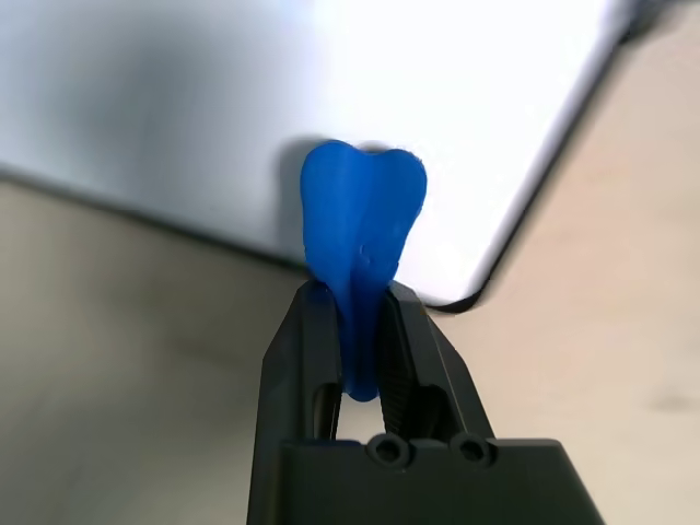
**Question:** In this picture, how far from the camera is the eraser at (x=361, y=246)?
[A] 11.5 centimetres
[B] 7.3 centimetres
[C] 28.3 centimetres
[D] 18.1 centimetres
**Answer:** A

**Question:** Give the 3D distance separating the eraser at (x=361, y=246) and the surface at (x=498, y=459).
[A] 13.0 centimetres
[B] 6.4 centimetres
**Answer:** B

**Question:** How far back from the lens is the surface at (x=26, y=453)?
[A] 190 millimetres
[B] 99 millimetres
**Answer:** A

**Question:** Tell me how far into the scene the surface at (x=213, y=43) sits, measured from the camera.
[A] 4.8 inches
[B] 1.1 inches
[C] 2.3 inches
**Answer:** A

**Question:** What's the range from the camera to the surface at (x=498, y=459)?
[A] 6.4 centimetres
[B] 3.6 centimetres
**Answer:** A

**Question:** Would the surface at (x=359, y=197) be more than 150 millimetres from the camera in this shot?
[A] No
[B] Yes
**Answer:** A

